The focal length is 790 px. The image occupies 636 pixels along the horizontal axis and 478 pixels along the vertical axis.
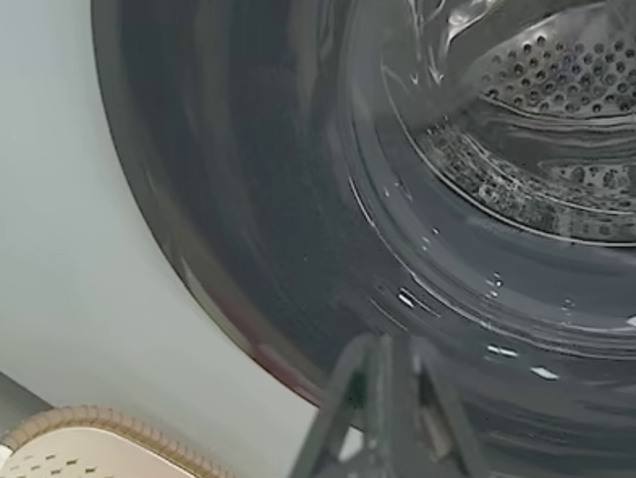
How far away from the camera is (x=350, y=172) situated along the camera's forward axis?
0.405 m

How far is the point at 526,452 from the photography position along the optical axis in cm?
46.9

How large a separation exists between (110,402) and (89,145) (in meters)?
0.191

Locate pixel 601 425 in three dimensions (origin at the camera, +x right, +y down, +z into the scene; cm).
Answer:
(17.1, 11.2, 45.7)

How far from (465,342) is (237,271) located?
0.138 meters

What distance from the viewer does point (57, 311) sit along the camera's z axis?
1.573 feet

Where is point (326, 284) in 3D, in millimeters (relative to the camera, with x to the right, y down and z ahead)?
(5, 25, 418)

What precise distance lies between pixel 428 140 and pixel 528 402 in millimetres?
168

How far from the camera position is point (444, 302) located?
44.1 centimetres

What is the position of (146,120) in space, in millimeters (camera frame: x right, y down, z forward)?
(-76, -52, 368)

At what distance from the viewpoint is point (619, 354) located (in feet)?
1.499

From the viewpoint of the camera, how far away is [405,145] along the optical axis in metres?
0.415

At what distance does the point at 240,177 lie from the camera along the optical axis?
0.387 meters

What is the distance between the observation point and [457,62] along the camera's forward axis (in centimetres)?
40.0

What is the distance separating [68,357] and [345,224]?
0.207 meters

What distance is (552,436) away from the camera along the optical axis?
46.4cm
